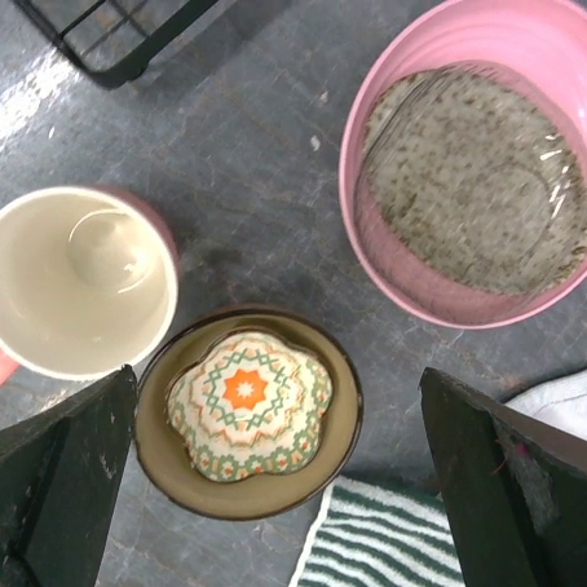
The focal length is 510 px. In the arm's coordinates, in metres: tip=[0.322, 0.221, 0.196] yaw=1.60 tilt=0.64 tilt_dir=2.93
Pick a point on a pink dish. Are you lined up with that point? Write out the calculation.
Pink dish: at (547, 39)
Spot straight below the gripper: (229, 276)
Gap right in the picture ≈ 0.191 m
Gap up in the picture ≈ 0.142 m
Picture right, in the arm's axes = (cos(yaw), sin(yaw)) = (cos(1.60), sin(1.60)) = (-0.029, 1.000)
Picture up, in the arm's axes = (-sin(yaw), cos(yaw)) = (-1.000, -0.029)
Move = gap right × picture right + gap up × picture up = 0.191 × (-0.029, 1.000) + 0.142 × (-1.000, -0.029) = (-0.148, 0.187) m
Target = tip + move = (0.322, 0.221) + (-0.148, 0.187) = (0.174, 0.408) m
Distance to move = √((-0.148)² + 0.187²) = 0.238 m
Lined up (within 0.02 m)? 0.238 ≥ 0.02, so no
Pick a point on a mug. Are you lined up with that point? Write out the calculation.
Mug: at (75, 272)
Spot straight below the gripper: (229, 276)
Gap right in the picture ≈ -0.092 m
Gap up in the picture ≈ 0.008 m
Picture right, in the arm's axes = (cos(yaw), sin(yaw)) = (cos(1.60), sin(1.60)) = (-0.029, 1.000)
Picture up, in the arm's axes = (-sin(yaw), cos(yaw)) = (-1.000, -0.029)
Move = gap right × picture right + gap up × picture up = -0.092 × (-0.029, 1.000) + 0.008 × (-1.000, -0.029) = (-0.005, -0.092) m
Target = tip + move = (0.322, 0.221) + (-0.005, -0.092) = (0.317, 0.129) m
Distance to move = √((-0.005)² + (-0.092)²) = 0.092 m
Lined up (within 0.02 m)? 0.092 ≥ 0.02, so no
